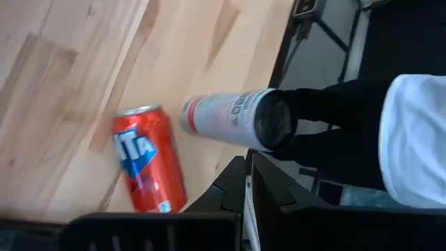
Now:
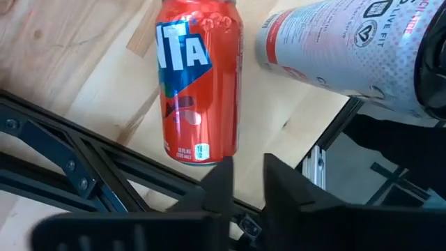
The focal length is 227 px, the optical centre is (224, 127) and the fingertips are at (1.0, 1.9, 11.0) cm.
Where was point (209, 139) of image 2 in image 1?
[167, 196]
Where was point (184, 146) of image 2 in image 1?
[151, 207]
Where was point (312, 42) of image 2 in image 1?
[214, 124]
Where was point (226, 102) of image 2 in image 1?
[171, 166]
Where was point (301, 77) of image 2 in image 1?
[215, 138]
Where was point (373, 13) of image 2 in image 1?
[235, 112]
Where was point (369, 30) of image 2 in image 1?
[236, 120]
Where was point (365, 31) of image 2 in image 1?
[234, 120]
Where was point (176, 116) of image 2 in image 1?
[141, 189]
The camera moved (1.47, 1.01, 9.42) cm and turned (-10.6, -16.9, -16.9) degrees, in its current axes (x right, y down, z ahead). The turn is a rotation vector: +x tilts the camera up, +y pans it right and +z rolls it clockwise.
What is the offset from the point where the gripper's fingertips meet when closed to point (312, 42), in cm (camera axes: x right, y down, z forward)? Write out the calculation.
In image 1: (214, 124)
Lens distortion: small
Corrected for the turn = (214, 124) rotated by (10.6, 16.9, 16.9) degrees = (290, 88)
Shift in y = 88 − 42 = 46 px
Pixels from centre = 88 − 127 = -39 px
Depth = (focal length × move down − pixels from centre × move ahead) / shift = (227 × 1.01 − (-39) × 9.42) / 46 = (229.27 − (-367.38)) / 46 = 596.65 / 46 = 13.0 cm
Right of the camera = (x − centre x) × depth / focal length = (312 − 224) × 13.0 / 227 = 5.0 cm
Down from the camera = (y − centre y) × depth / focal length = (42 − 127) × 13.0 / 227 = -4.9 cm
From the fingertips = (right, down, depth) − fingertips = (5.0, -4.9, 13.0) − (1.0, 1.9, 11.0) = (4.0, -6.8, 2.0) cm
Between the fingers? no
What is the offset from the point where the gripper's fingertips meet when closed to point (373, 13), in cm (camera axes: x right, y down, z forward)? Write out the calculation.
In image 1: (235, 112)
Lens distortion: small
Corrected for the turn = (235, 112) rotated by (10.6, 16.9, 16.9) degrees = (317, 82)
Shift in y = 82 − 13 = 69 px
Pixels from centre = 82 − 127 = -45 px
Depth = (focal length × move down − pixels from centre × move ahead) / shift = (227 × 1.01 − (-45) × 9.42) / 69 = (229.27 − (-423.9)) / 69 = 653.17 / 69 = 9.5 cm
Right of the camera = (x − centre x) × depth / focal length = (373 − 224) × 9.5 / 227 = 6.2 cm
Down from the camera = (y − centre y) × depth / focal length = (13 − 127) × 9.5 / 227 = -4.8 cm
From the fingertips = (right, down, depth) − fingertips = (6.2, -4.8, 9.5) − (1.0, 1.9, 11.0) = (5.2, -6.7, -1.5) cm
Between the fingers? no
